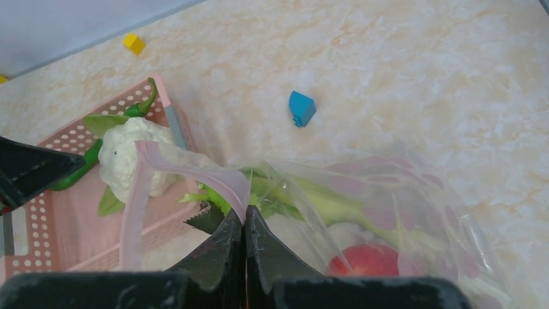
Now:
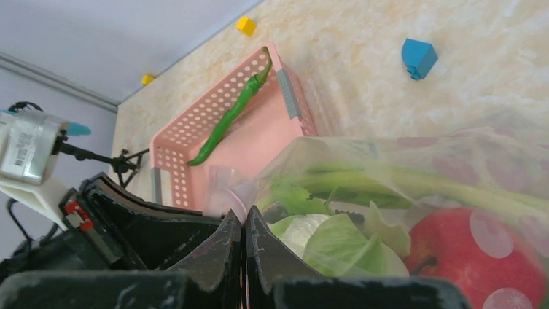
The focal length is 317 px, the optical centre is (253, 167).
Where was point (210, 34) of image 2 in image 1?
[88, 42]
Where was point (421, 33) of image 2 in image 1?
[303, 86]
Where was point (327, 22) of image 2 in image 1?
[220, 58]
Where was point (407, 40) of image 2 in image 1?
[293, 92]
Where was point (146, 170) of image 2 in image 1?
out of view
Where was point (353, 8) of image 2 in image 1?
[245, 50]
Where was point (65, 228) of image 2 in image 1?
moved
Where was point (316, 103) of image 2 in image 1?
[208, 136]
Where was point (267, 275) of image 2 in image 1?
on the gripper
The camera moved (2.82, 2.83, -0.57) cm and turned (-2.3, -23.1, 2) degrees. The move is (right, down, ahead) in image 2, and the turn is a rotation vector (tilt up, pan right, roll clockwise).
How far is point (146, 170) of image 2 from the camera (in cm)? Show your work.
Match in image 1: out of view, so can't triangulate
Depth by eye ≈ 73.3 cm
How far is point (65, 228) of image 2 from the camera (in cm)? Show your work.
Match in image 1: it moved, so can't triangulate
Depth by eye ≈ 19.8 cm
